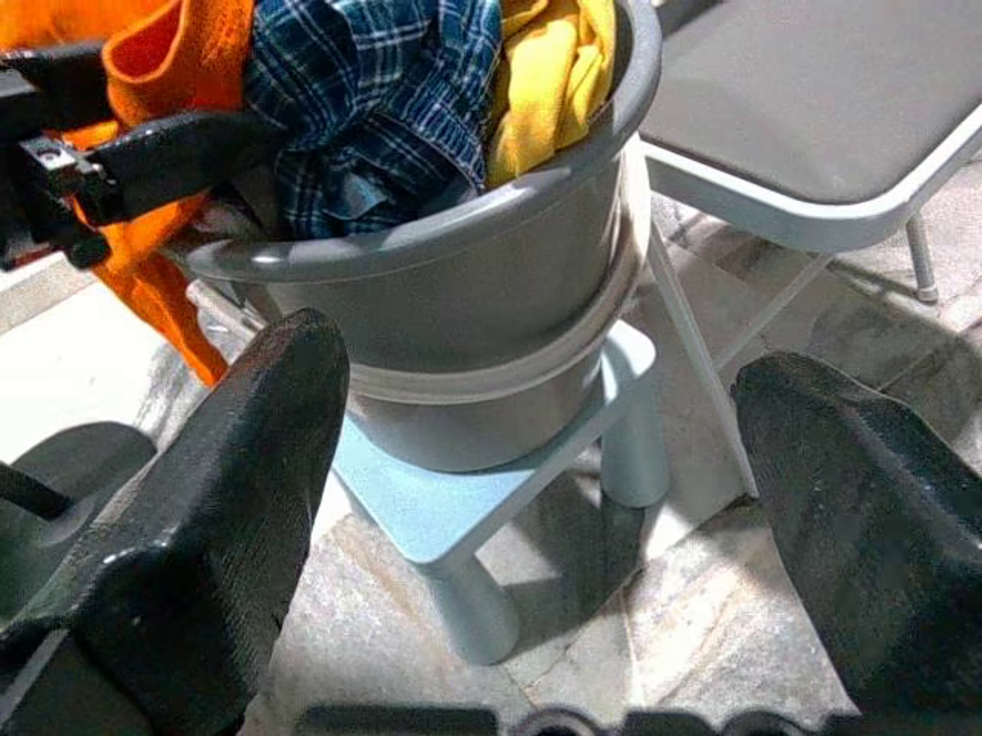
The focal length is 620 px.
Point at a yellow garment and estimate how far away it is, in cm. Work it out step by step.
Pixel: (557, 65)
Edges: (496, 88), (606, 98)
Size in pixels = sqrt((606 - 496)^2 + (98 - 88)^2) = 110 px
Real size: about 4.9 cm
Distance from the camera = focal length * real size / size in pixels = 620 * 4.9 / 110 = 27.6 cm
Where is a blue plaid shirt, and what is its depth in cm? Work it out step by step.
Pixel: (376, 85)
Edges: (264, 118), (484, 118)
Size in pixels = 484 - 264 = 220 px
Real size: about 9.4 cm
Distance from the camera = focal length * real size / size in pixels = 620 * 9.4 / 220 = 26.5 cm
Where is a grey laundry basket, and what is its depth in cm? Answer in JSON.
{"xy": [468, 287], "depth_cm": 29.7}
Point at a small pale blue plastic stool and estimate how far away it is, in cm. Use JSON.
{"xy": [438, 517], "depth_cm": 53.9}
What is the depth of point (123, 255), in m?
0.29
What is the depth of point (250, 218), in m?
0.28
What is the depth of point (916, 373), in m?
0.85
